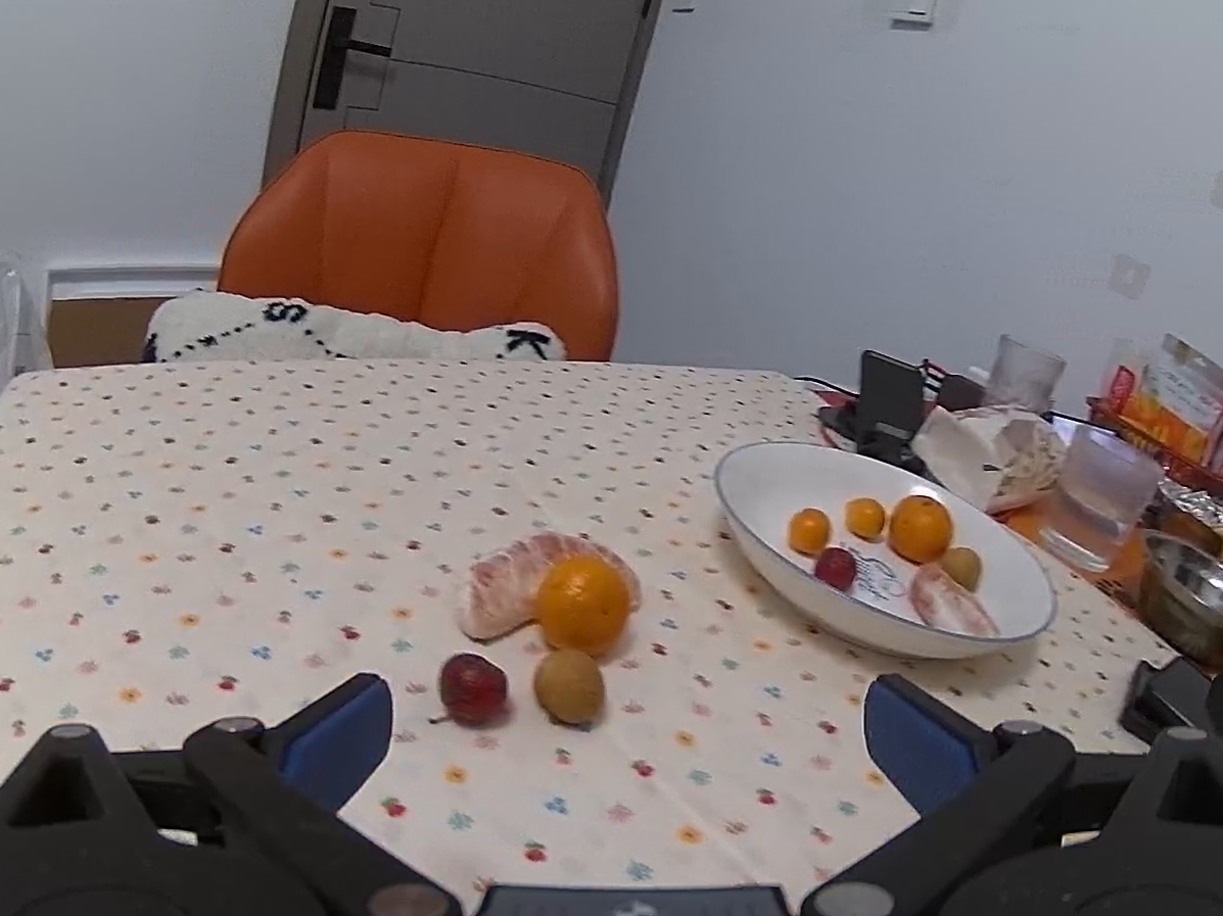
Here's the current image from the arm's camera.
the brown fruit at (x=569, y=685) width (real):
0.025 m
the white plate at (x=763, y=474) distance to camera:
0.448 m
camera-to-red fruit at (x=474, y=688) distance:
0.247 m
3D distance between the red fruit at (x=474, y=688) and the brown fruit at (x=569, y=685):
0.034 m
